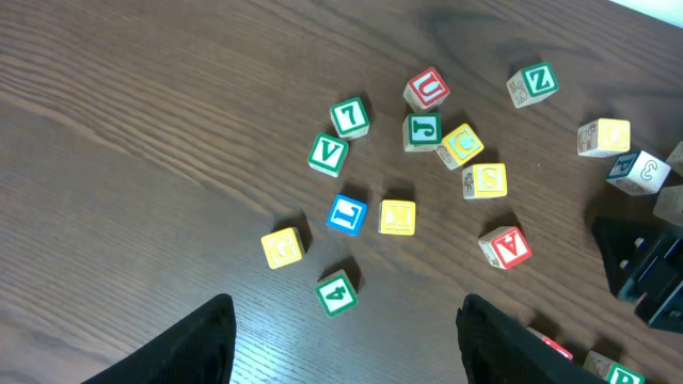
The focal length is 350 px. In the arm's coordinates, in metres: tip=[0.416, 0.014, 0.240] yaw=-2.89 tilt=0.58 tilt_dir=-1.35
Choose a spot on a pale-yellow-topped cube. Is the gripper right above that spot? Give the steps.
Pale-yellow-topped cube: at (397, 209)
Spot straight below the gripper: (336, 257)
Error right in the picture ≈ 0.054 m
Error up in the picture ≈ 0.045 m
Picture right, in the arm's axes = (cos(yaw), sin(yaw)) = (cos(-2.89), sin(-2.89)) = (-0.969, -0.249)
Picture up, in the arm's axes = (-sin(yaw), cos(yaw)) = (0.249, -0.969)
Move = error right * picture right + error up * picture up = 0.054 * (-0.969, -0.249) + 0.045 * (0.249, -0.969) = (-0.041, -0.057) m
Target = tip + move = (0.416, 0.014) + (-0.041, -0.057) = (0.375, -0.043) m
Distance to move = sqrt((-0.041)^2 + (-0.057)^2) = 0.070 m
Lined up (within 0.02 m)? 0.070 >= 0.02, so no
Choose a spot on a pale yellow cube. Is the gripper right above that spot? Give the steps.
Pale yellow cube: at (485, 177)
Spot straight below the gripper: (336, 257)
Error right in the picture ≈ 0.134 m
Error up in the picture ≈ 0.076 m
Picture right, in the arm's axes = (cos(yaw), sin(yaw)) = (cos(-2.89), sin(-2.89)) = (-0.969, -0.249)
Picture up, in the arm's axes = (-sin(yaw), cos(yaw)) = (0.249, -0.969)
Move = error right * picture right + error up * picture up = 0.134 * (-0.969, -0.249) + 0.076 * (0.249, -0.969) = (-0.111, -0.107) m
Target = tip + move = (0.416, 0.014) + (-0.111, -0.107) = (0.305, -0.093) m
Distance to move = sqrt((-0.111)^2 + (-0.107)^2) = 0.154 m
Lined up (within 0.02 m)? 0.154 >= 0.02, so no
